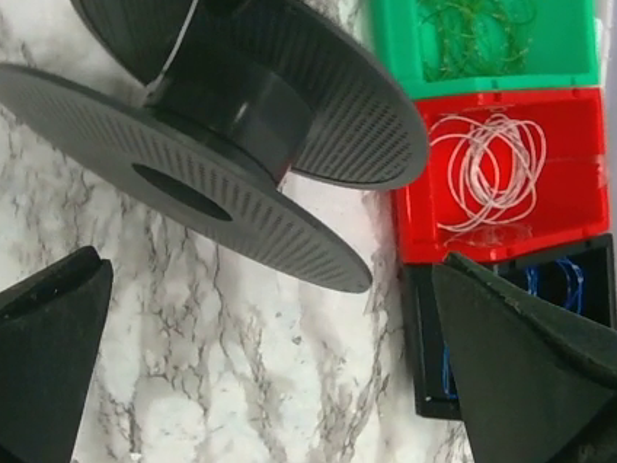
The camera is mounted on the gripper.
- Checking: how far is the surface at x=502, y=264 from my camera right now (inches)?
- Roughly 16.5 in.
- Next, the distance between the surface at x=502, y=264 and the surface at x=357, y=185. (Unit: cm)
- My estimate is 15.4 cm.
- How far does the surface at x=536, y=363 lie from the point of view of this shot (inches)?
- The depth is 3.6 in.
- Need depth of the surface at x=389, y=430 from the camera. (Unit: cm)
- I'd say 47.6 cm.
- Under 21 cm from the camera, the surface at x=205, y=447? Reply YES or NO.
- NO
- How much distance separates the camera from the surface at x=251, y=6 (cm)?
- The camera is 20.9 cm from the surface at x=251, y=6.
